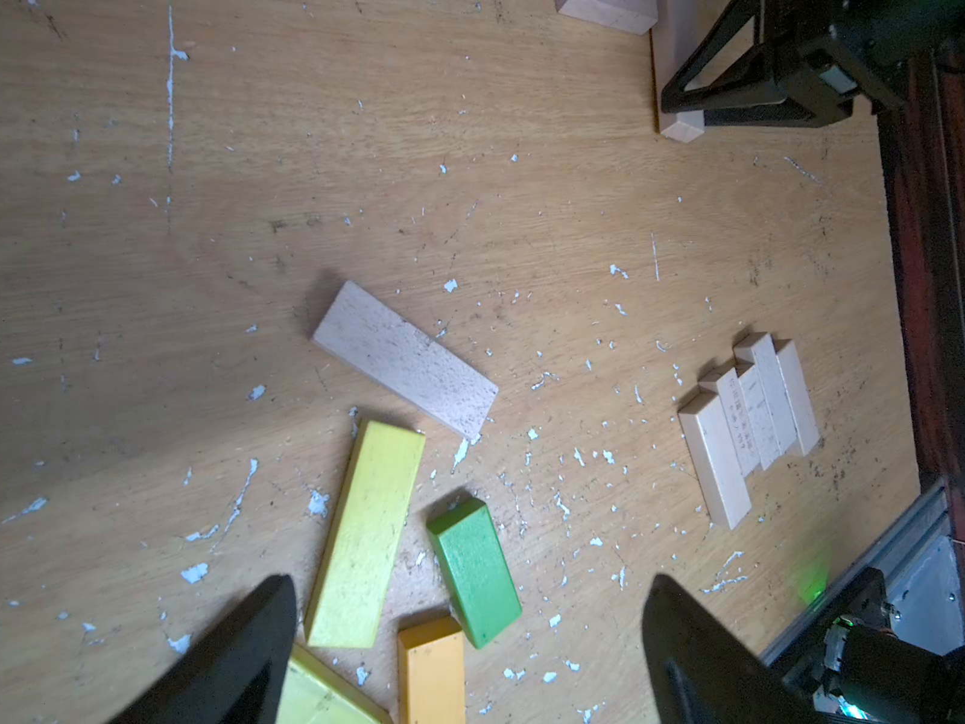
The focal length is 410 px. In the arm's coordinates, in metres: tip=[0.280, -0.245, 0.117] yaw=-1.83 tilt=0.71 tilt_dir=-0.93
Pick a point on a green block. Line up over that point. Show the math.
Green block: at (464, 536)
Where the gripper would land: (358, 504)
Offset right in the image ≈ 0.052 m
Offset up in the image ≈ -0.021 m
Image right, in the arm's axes = (cos(yaw), sin(yaw)) = (cos(-1.83), sin(-1.83)) = (-0.256, -0.967)
Image up, in the arm's axes = (-sin(yaw), cos(yaw)) = (0.967, -0.256)
Move = offset right * image right + offset up * image up = 0.052 * (-0.256, -0.967) + (-0.021) * (0.967, -0.256) = (-0.034, -0.045) m
New position = tip + move = (0.280, -0.245) + (-0.034, -0.045) = (0.246, -0.290) m
Distance to move = sqrt((-0.034)^2 + (-0.045)^2) = 0.056 m
Lined up to begin with (within 0.02 m)? 0.056 >= 0.02, so no
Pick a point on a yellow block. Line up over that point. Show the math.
Yellow block: at (347, 599)
Where the gripper would land: (358, 504)
Offset right in the image ≈ -0.003 m
Offset up in the image ≈ -0.038 m
Image right, in the arm's axes = (cos(yaw), sin(yaw)) = (cos(-1.83), sin(-1.83)) = (-0.256, -0.967)
Image up, in the arm's axes = (-sin(yaw), cos(yaw)) = (0.967, -0.256)
Move = offset right * image right + offset up * image up = -0.003 * (-0.256, -0.967) + (-0.038) * (0.967, -0.256) = (-0.036, 0.013) m
New position = tip + move = (0.280, -0.245) + (-0.036, 0.013) = (0.244, -0.232) m
Distance to move = sqrt((-0.036)^2 + 0.013^2) = 0.038 m
Lined up to begin with (within 0.02 m)? 0.038 >= 0.02, so no
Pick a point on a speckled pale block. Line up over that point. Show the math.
Speckled pale block: at (363, 333)
Where the gripper would land: (358, 504)
Offset right in the image ≈ 0.001 m
Offset up in the image ≈ 0.070 m
Image right, in the arm's axes = (cos(yaw), sin(yaw)) = (cos(-1.83), sin(-1.83)) = (-0.256, -0.967)
Image up, in the arm's axes = (-sin(yaw), cos(yaw)) = (0.967, -0.256)
Move = offset right * image right + offset up * image up = 0.001 * (-0.256, -0.967) + 0.070 * (0.967, -0.256) = (0.067, -0.019) m
New position = tip + move = (0.280, -0.245) + (0.067, -0.019) = (0.347, -0.264) m
Distance to move = sqrt(0.067^2 + (-0.019)^2) = 0.070 m
Lined up to begin with (within 0.02 m)? 0.070 >= 0.02, so no
